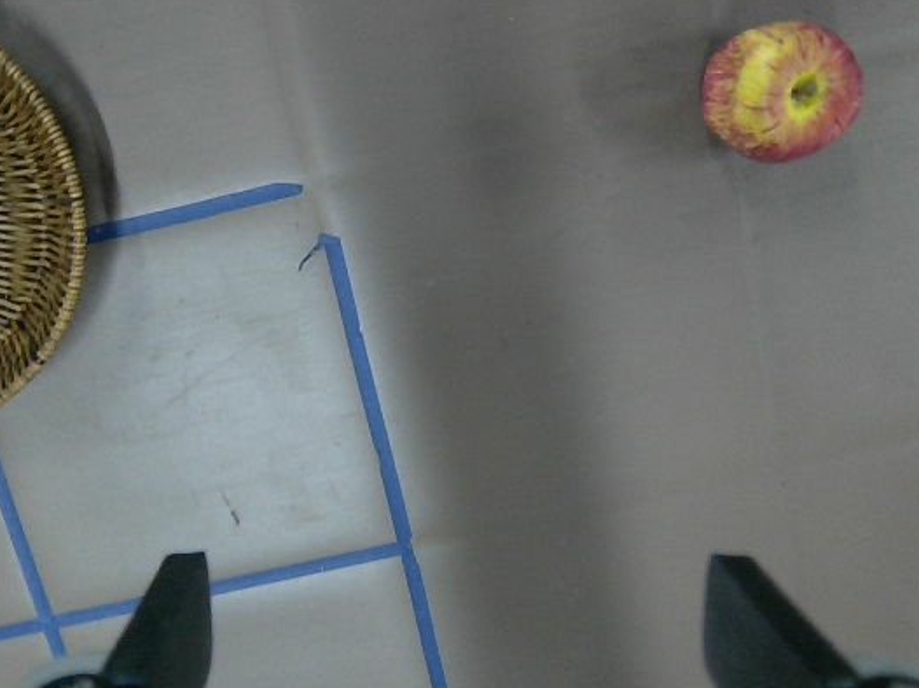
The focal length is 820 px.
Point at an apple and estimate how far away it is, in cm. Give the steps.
Position in the image: (781, 84)
Endpoints: (782, 21), (782, 161)
Apparent size = 161 - 21 = 140 px
Real size ≈ 6.9 cm
Depth = focal length × real size / apparent size = 820 × 6.9 / 140 = 40.4 cm
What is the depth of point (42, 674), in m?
0.538
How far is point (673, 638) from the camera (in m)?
0.538
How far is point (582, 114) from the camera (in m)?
0.462
